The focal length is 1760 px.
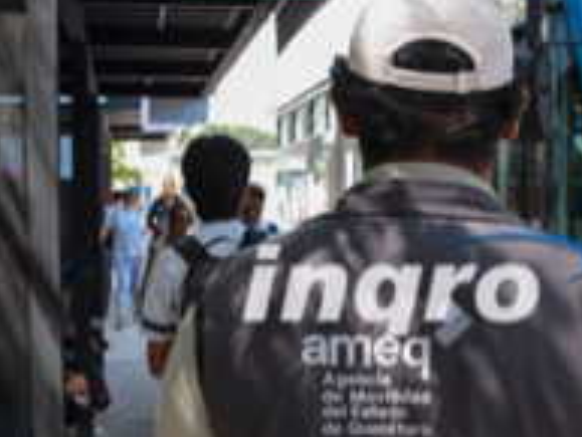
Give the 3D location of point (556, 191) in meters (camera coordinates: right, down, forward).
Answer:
(1.26, -0.13, 8.33)

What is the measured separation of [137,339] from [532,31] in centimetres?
1473

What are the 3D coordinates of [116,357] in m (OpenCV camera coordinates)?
(-1.94, 1.56, 20.01)

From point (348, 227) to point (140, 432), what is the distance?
1154 cm

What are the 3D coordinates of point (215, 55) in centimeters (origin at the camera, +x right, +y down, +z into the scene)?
(-59, -130, 1424)

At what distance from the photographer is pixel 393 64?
2.19m

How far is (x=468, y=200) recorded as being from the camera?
2139 mm

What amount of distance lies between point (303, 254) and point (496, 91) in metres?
0.34

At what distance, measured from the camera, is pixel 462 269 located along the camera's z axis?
2.02m

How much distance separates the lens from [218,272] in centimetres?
216

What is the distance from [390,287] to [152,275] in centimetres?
493

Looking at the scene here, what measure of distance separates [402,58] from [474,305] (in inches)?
14.1

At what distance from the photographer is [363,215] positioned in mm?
2123

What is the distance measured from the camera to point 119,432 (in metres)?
13.5

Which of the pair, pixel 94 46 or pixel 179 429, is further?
pixel 94 46

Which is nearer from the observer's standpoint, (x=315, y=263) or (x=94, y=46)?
(x=315, y=263)

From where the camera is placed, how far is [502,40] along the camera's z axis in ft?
7.27

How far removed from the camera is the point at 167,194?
23.5 metres

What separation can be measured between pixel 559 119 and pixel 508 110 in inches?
237

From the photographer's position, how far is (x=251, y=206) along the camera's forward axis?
1387 cm
